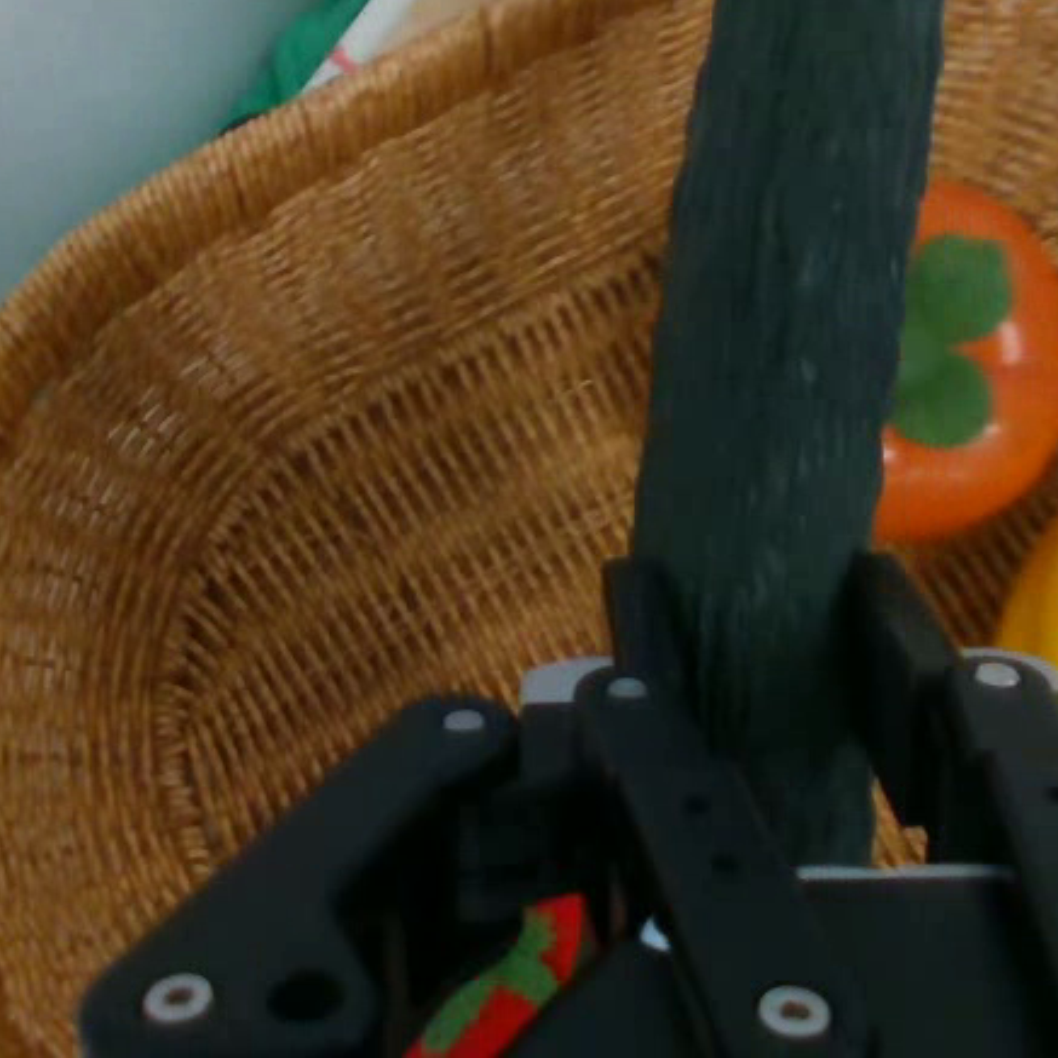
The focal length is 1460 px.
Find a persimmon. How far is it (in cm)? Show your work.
Position in the image: (979, 417)
Endpoints: (960, 529), (1007, 206)
Apparent size = √((1007 - 960)² + (529 - 206)²) = 326 px
Physical size ≈ 7.1 cm
Distance = focal length · physical size / apparent size = 1460 · 7.1 / 326 = 31.8 cm
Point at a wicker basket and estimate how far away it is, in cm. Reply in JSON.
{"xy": [279, 466], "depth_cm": 38.1}
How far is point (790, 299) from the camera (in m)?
0.177
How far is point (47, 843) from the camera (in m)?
0.329
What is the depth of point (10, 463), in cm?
33.1
